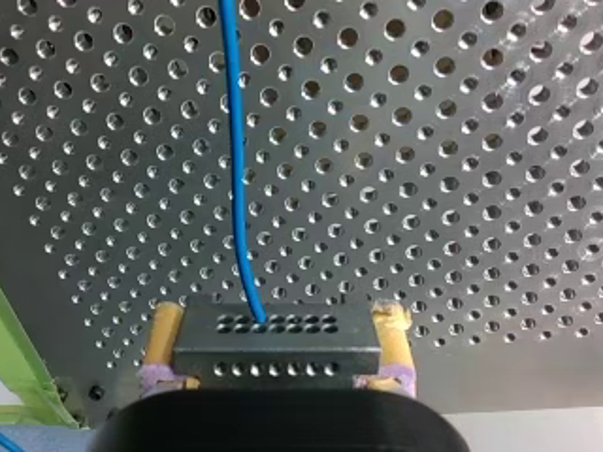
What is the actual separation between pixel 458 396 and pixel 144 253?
222 millimetres

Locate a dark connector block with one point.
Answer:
(276, 341)

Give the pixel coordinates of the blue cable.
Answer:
[238, 170]

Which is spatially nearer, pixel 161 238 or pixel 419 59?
pixel 419 59

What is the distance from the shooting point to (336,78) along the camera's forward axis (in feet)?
0.871

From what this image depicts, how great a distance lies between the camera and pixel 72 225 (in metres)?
0.318

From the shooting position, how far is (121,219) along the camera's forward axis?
317 mm

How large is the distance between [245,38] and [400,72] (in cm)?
7.2

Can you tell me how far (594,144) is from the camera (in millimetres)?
276

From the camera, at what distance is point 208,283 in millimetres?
333

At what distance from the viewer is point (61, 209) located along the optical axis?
0.313 m

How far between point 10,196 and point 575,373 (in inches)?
13.78

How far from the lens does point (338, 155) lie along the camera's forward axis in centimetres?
28.6

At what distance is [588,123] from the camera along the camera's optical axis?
0.274 metres

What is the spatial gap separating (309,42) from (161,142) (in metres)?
0.089

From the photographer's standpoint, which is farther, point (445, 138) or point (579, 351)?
point (579, 351)

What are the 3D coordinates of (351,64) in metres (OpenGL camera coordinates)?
(0.023, 0.073, -0.262)

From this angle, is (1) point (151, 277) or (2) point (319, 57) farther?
(1) point (151, 277)

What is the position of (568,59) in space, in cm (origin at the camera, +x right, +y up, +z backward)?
(11.5, 7.2, -25.6)
